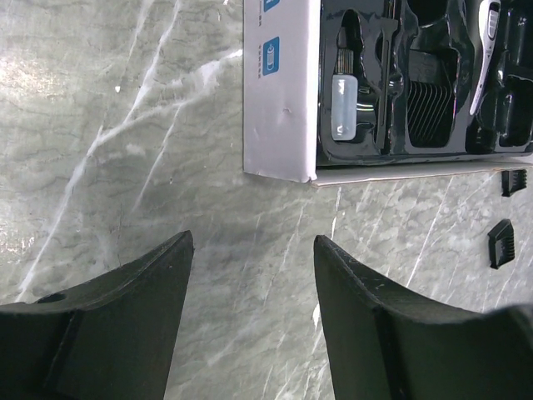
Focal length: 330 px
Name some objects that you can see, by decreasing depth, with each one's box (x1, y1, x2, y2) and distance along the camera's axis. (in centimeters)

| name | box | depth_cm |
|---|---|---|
| black comb attachment | [488, 219, 516, 269] | 38.3 |
| black comb attachment | [502, 169, 527, 198] | 38.2 |
| black plastic tray | [317, 0, 533, 167] | 19.8 |
| small clear bottle | [331, 28, 358, 141] | 15.8 |
| white cardboard box | [244, 0, 533, 186] | 14.7 |

